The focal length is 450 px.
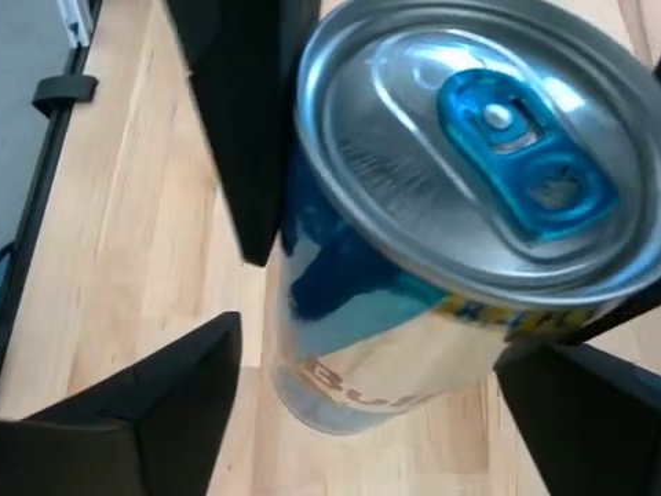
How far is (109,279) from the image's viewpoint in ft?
1.094

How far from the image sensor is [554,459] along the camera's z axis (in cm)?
8.2

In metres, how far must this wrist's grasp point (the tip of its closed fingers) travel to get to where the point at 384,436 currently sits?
0.182

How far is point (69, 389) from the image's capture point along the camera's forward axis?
1.003 feet

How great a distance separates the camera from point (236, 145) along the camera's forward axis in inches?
2.23

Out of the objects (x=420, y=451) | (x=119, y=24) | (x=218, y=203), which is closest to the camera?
(x=420, y=451)

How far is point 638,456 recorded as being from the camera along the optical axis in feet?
0.206

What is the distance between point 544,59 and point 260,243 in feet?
0.161

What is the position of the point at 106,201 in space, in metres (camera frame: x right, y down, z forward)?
(-0.183, -0.038, 0.360)

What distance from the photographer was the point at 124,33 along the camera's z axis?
1.417ft

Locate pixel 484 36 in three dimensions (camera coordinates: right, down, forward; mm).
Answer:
(21, -29, 62)

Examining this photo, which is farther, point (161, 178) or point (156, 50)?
point (156, 50)

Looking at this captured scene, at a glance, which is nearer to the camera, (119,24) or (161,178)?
(161,178)

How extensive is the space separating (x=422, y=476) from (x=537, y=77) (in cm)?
24.8

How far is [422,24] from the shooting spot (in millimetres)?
63

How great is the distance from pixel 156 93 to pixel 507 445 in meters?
0.388

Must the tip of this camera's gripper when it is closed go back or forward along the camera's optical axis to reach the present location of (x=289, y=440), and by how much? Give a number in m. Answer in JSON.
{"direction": "forward", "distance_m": 0.163}

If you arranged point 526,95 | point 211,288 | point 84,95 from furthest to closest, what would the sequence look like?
point 84,95 > point 211,288 > point 526,95

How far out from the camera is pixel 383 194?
0.177ft

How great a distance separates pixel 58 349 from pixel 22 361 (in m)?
0.029

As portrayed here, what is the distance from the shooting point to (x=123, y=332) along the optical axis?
0.315 meters

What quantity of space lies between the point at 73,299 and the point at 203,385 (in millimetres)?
304

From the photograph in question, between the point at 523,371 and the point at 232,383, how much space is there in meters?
0.062

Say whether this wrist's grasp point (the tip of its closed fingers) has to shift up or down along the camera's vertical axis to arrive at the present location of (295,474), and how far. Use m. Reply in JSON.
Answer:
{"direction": "down", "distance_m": 0.117}

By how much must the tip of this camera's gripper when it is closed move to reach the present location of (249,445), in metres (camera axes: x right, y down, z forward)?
(-0.060, 0.104, 0.165)

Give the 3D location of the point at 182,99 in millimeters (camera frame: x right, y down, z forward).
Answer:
(-130, -130, 388)

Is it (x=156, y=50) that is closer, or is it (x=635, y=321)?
(x=635, y=321)
